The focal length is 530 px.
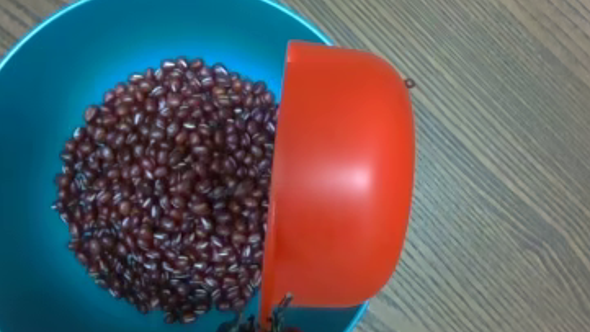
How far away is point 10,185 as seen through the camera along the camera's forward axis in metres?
0.219

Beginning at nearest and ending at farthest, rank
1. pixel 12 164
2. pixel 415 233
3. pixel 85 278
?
pixel 12 164 → pixel 85 278 → pixel 415 233

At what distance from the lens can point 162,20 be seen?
0.224m

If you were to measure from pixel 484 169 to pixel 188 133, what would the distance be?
0.179 m

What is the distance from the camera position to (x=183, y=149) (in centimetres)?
24.5

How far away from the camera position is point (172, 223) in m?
0.243

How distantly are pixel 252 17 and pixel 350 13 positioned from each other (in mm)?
115

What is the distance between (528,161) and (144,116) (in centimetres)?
22.6

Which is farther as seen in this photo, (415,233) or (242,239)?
(415,233)

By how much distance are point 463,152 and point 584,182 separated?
0.078 metres

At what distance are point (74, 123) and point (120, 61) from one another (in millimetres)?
37

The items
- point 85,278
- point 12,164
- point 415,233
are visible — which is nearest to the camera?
point 12,164

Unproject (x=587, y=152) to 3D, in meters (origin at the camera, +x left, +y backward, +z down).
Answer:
(-0.178, -0.329, -0.008)

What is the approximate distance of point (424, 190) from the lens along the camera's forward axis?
0.315 meters

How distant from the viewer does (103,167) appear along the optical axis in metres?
0.244

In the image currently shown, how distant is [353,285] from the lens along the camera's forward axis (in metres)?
0.105

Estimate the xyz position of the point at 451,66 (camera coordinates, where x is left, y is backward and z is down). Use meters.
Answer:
(-0.094, -0.322, -0.060)

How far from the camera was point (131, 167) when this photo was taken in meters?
0.243

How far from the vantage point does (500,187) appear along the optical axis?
1.052ft

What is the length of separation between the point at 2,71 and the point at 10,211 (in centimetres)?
6.1

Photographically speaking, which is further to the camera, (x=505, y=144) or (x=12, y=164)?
(x=505, y=144)

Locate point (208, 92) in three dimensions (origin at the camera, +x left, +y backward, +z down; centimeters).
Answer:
(4.2, -25.2, -3.5)
